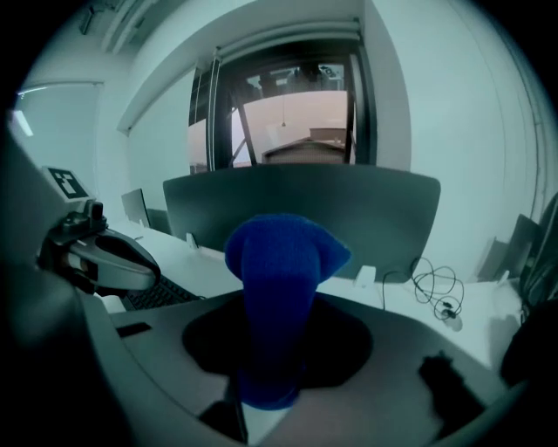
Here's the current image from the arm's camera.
<question>Depth of the spot at pixel (386, 248) from the viewer?
A: 0.218 m B: 0.384 m C: 0.123 m</question>
<answer>A</answer>
<question>Depth of the spot at pixel (234, 113) from the viewer?
A: 0.652 m B: 2.441 m C: 0.337 m D: 1.262 m</question>
<answer>A</answer>
<question>Depth of the spot at pixel (320, 192) from the viewer?
A: 0.230 m B: 1.091 m C: 0.501 m</question>
<answer>A</answer>
<question>Depth of the spot at pixel (302, 253) from the viewer?
A: 0.062 m B: 0.097 m</question>
<answer>A</answer>
<question>Depth of the spot at pixel (254, 271) from the viewer?
A: 0.061 m B: 0.034 m</question>
<answer>A</answer>
<question>Depth of the spot at pixel (340, 235) from the viewer?
A: 0.407 m B: 1.144 m C: 0.243 m D: 0.683 m</question>
<answer>C</answer>
<question>Is the spot at pixel (213, 236) out past 0.25 m from the camera?
A: No B: Yes</question>
<answer>B</answer>
